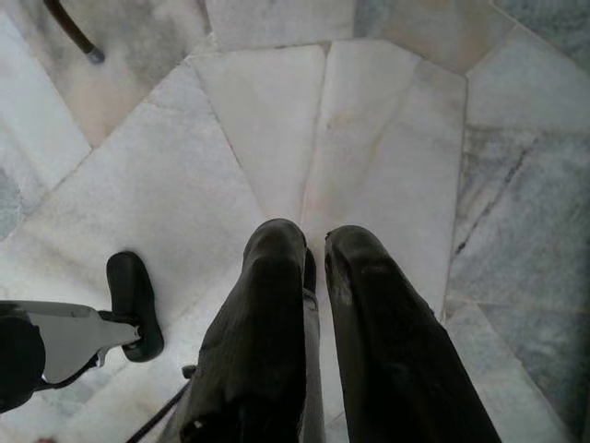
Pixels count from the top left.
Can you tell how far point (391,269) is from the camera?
73 mm.

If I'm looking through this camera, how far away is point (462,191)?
626 mm.

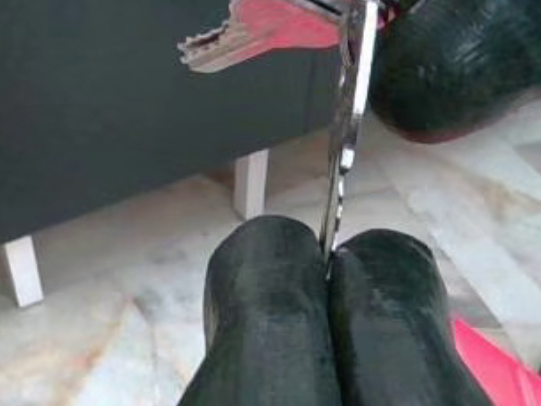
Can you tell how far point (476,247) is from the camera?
1233 mm.

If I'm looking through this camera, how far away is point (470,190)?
1356 mm.

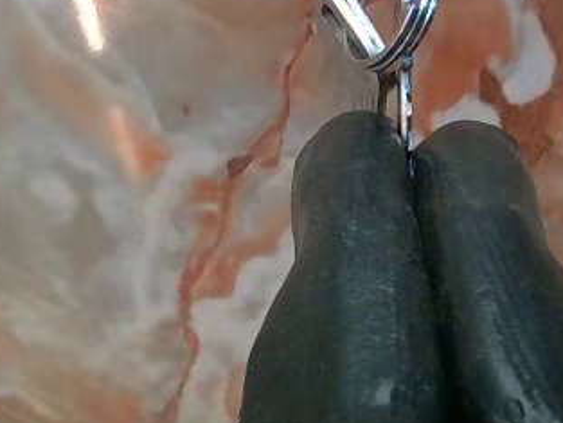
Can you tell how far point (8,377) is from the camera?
460 mm.

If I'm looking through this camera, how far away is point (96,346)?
424 mm.

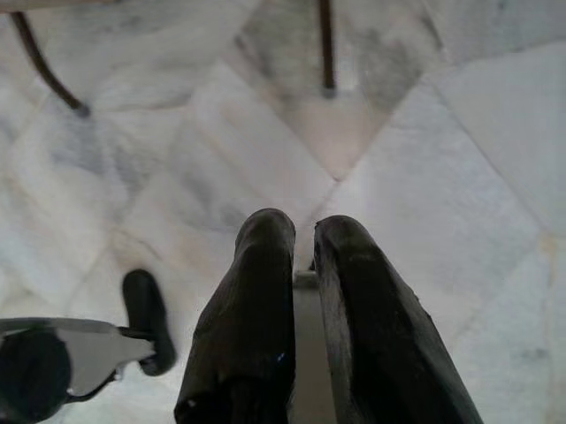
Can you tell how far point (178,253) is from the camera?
664 mm.

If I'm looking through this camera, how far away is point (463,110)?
618 mm.

